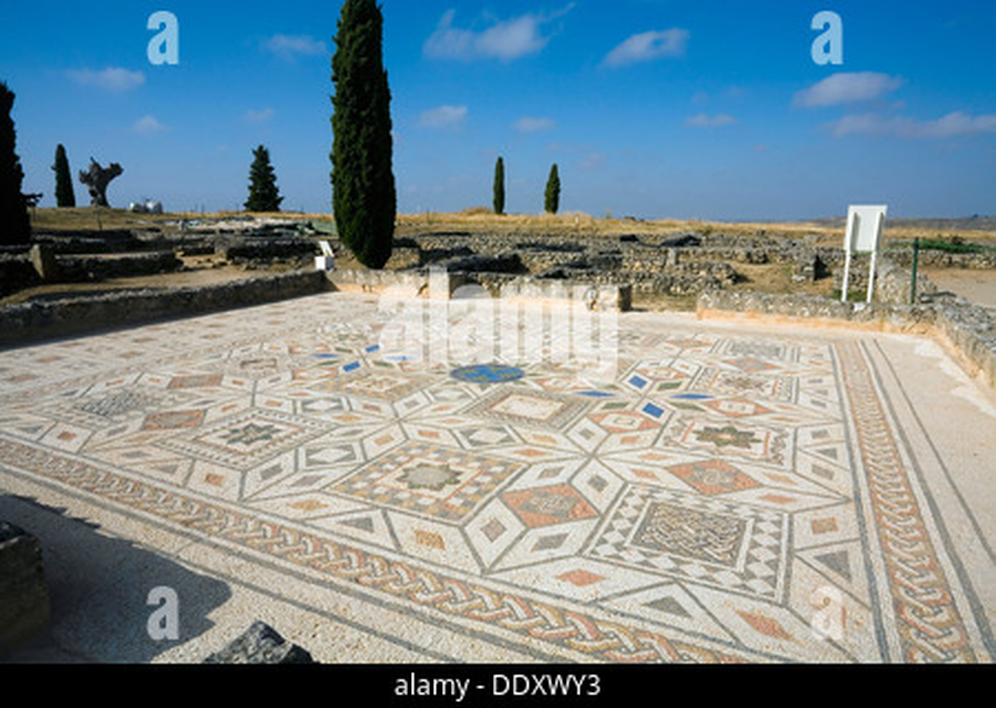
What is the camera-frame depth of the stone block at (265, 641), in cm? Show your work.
Edge pixels: (202, 662), (315, 662)
Real span parallel to the image plane ≈ 33.1 cm
Span in pixels = 315 − 202 = 113 px
Focal length ≈ 580 px
Distance = focal length × real span ÷ span in pixels = 580 × 33.1 ÷ 113 = 169.9 cm
